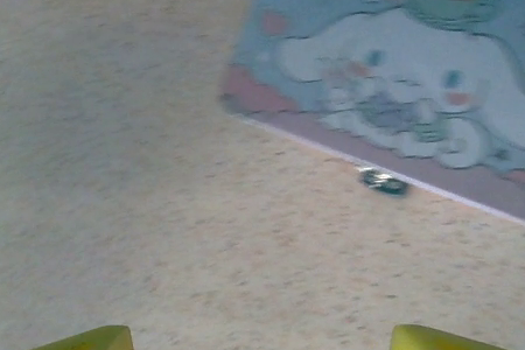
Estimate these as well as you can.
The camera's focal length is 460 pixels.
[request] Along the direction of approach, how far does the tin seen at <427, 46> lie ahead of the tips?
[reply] 5.2 inches
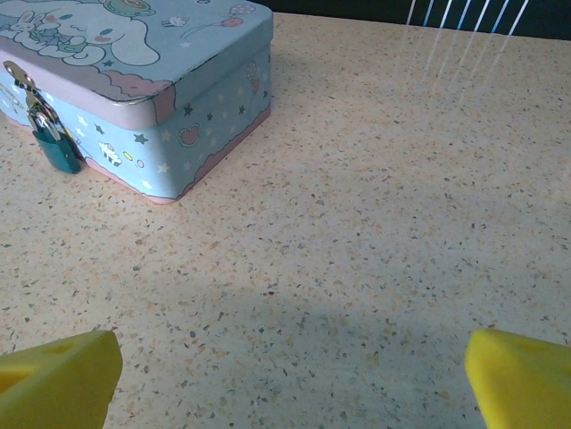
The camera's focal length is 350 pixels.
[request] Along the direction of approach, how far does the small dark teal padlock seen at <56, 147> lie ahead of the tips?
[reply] 5.6 inches
